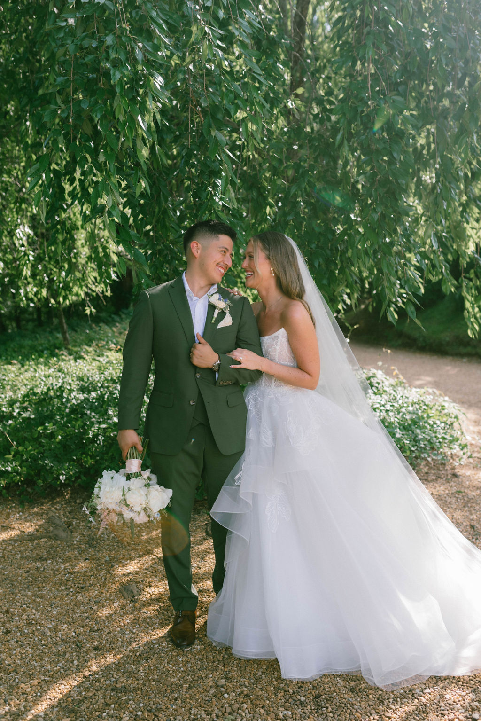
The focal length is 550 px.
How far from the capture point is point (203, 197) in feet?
10.1

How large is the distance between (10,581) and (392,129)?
344cm

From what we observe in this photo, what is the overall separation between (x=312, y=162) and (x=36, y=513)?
10.9 feet

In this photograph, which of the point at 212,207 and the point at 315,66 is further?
the point at 315,66

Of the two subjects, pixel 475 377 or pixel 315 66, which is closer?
pixel 315 66

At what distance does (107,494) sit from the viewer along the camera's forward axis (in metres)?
2.37

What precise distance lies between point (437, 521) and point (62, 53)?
293 centimetres

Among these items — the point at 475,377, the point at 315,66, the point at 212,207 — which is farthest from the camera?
the point at 475,377

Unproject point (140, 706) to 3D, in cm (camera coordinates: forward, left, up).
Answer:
(228, 41, -143)

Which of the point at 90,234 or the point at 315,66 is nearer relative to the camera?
the point at 90,234

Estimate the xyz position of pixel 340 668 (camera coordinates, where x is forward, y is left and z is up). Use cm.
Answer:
(236, -43, -132)

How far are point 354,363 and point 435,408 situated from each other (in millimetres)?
3692

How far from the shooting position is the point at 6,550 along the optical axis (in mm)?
3729

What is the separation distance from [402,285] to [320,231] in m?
0.72

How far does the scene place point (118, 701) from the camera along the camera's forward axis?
231 cm

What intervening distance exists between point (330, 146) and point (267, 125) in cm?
45

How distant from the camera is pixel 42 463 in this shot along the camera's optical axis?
14.8 feet

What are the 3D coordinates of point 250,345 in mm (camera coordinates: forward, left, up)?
(2750, -48, 74)

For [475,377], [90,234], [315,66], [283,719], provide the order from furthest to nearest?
[475,377] > [315,66] > [90,234] > [283,719]

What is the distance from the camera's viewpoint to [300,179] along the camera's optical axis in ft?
11.5

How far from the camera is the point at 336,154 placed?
3697mm

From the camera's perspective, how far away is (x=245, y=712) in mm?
2230

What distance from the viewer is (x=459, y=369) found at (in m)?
11.7
